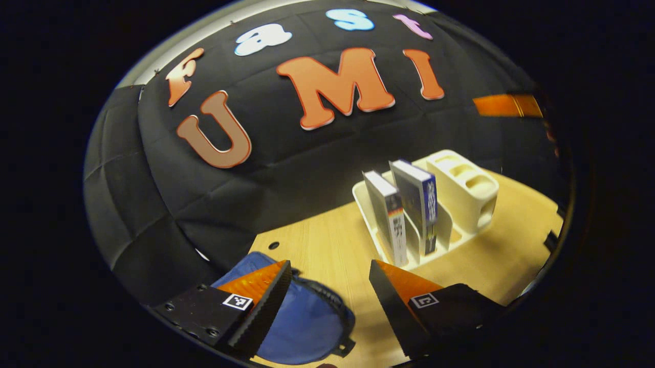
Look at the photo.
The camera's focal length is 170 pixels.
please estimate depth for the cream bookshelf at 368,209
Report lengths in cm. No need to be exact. 45
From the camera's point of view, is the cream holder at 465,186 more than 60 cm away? nope
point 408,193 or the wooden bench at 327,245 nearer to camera point 408,193
